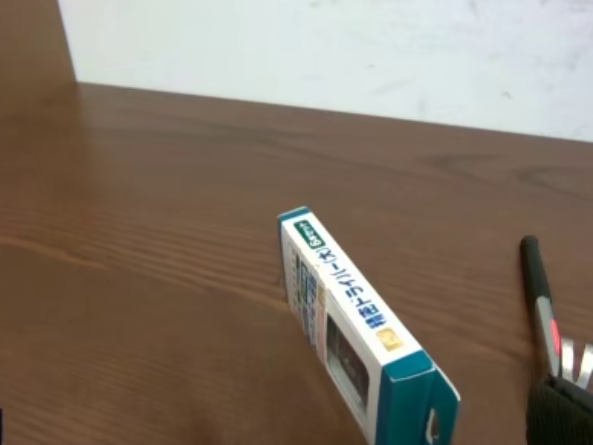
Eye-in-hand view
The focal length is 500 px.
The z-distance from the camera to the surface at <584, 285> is 36.7 cm.
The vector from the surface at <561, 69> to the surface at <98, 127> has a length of 52.5 cm.
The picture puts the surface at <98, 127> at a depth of 59.3 cm.
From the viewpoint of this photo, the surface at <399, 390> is 20.8 cm away.
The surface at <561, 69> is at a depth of 53.1 cm.
